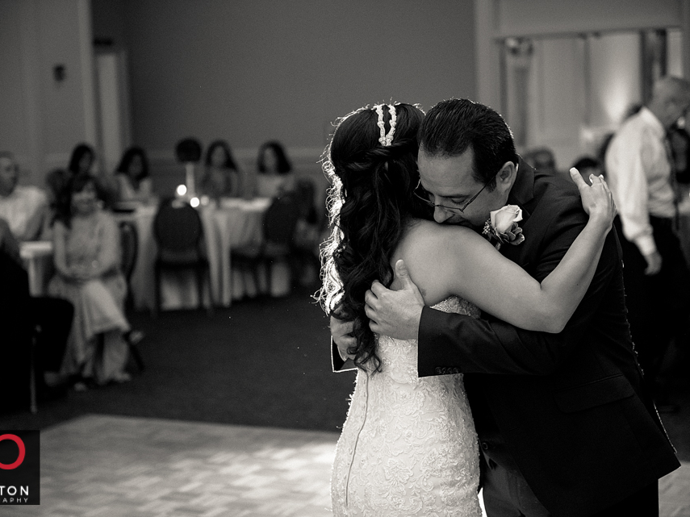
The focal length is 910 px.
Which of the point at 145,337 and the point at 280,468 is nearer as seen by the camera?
the point at 280,468

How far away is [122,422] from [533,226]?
12.0 ft

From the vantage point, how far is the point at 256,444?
4.44 metres

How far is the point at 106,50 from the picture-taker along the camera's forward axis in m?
12.1

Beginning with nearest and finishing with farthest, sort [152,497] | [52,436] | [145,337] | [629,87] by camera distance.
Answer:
[152,497], [52,436], [145,337], [629,87]

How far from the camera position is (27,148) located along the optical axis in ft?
33.9

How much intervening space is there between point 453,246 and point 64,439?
347 cm

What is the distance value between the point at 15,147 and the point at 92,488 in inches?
294

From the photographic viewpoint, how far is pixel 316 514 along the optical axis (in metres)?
3.44

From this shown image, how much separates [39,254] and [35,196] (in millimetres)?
1980

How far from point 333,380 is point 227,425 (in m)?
1.07

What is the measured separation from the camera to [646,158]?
4.68 meters

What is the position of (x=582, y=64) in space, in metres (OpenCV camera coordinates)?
(3.36, -2.76, 12.91)

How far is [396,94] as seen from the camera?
1129cm

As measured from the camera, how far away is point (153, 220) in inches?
325

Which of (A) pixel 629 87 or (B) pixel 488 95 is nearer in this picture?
(B) pixel 488 95

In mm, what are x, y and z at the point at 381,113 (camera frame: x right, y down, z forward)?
(70, -280, 1753)

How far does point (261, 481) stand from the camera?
3851 millimetres

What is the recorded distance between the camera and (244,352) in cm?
660

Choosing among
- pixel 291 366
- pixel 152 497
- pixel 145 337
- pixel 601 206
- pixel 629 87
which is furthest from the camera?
pixel 629 87

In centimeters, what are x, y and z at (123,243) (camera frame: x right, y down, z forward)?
(-179, -12, 730)

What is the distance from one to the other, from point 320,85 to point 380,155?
1008cm

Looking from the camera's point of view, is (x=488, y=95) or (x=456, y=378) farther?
(x=488, y=95)
